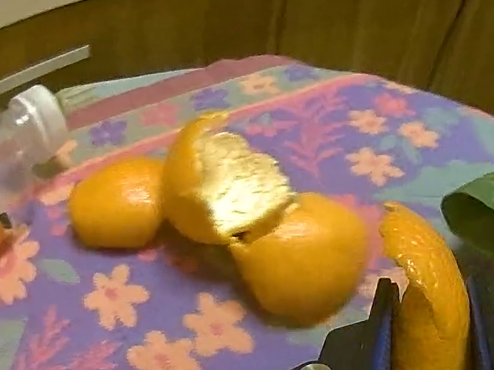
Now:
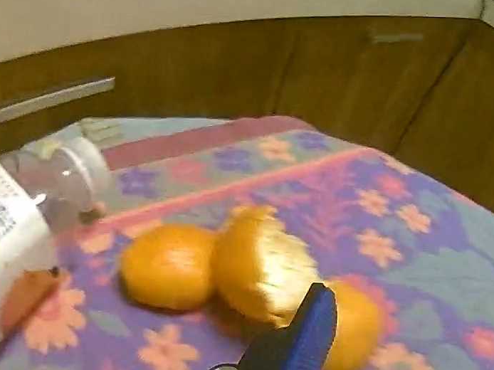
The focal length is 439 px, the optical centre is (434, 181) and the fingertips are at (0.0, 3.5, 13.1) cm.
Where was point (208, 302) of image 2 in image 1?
[160, 234]
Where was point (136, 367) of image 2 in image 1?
[80, 315]
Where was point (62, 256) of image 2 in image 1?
[20, 210]
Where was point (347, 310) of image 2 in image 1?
[319, 225]
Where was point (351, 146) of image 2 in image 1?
[343, 74]
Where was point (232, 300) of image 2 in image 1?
[182, 227]
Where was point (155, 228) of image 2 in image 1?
[109, 163]
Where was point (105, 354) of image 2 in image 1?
[51, 304]
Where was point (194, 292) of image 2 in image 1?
[146, 225]
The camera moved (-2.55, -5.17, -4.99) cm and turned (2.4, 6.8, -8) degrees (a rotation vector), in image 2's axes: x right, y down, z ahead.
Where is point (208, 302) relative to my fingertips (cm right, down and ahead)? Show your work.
Match in image 1: (160, 234)
Lens distortion: significant, but it mostly cancels in the depth
Corrected for the turn = (160, 234) rotated by (-2.4, -6.8, 8) degrees = (73, 212)
Parallax in x = 73 − 208 = -135 px
Pixels from centre = 73 − 434 = -361 px
Depth = (focal length × move right − pixels from centre × move ahead) / parallax = (439 × (-2.55) − (-361) × (-4.99)) / (-135) = (-1119.45 − 1801.39) / (-135) = -2920.84 / (-135) = 21.6 cm
Right of the camera ≈ -12.7 cm
Down from the camera ≈ 6.7 cm
Offset = (right, down, depth) − fingertips = (-12.7, 6.7, 21.6) − (0.0, 3.5, 13.1) = (-12.7, 3.2, 8.5) cm
Between the fingers? no
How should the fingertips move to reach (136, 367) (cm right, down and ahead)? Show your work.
Match in image 1: (80, 315)
Lens distortion: too large to triangulate
Depth by eye ≈ 16.3 cm
Right of the camera ≈ -14.5 cm
Down from the camera ≈ 9.1 cm
Offset = (right, down, depth) − fingertips = (-14.5, 9.1, 16.3) − (0.0, 3.5, 13.1) = (-14.5, 5.6, 3.2) cm
Between the fingers? no
